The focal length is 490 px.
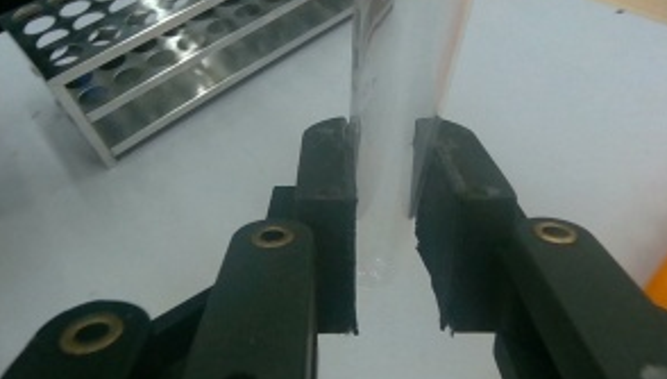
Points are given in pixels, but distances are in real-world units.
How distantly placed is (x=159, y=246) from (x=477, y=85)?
0.221m

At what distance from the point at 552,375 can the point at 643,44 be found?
0.337m

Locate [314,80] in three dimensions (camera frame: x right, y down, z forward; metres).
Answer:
(-0.013, -0.078, 0.348)

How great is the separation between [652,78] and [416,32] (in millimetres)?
309

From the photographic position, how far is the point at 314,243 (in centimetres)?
7.3

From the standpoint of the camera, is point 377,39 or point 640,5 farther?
point 640,5

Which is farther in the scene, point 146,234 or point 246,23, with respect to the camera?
point 246,23

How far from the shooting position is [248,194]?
29.1cm

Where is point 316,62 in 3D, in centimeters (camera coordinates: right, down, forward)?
(-1.2, -9.4, 36.2)

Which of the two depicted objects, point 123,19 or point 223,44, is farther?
point 223,44

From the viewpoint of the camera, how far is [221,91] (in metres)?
0.355

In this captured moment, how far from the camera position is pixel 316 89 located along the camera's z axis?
0.342 metres

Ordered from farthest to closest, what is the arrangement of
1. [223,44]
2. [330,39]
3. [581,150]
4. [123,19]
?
[330,39] → [223,44] → [123,19] → [581,150]

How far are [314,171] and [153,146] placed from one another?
271mm

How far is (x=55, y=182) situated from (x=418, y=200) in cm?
29.9

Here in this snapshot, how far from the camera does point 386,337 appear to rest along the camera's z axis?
22.6cm

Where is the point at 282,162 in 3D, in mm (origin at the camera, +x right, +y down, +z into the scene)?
(-31, -17, 303)

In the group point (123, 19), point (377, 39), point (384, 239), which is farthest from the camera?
point (123, 19)

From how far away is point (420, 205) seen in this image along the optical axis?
0.094 meters

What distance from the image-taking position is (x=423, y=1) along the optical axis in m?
0.061

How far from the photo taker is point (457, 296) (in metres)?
0.082

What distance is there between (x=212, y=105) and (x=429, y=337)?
0.715 ft

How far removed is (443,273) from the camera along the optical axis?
0.084m
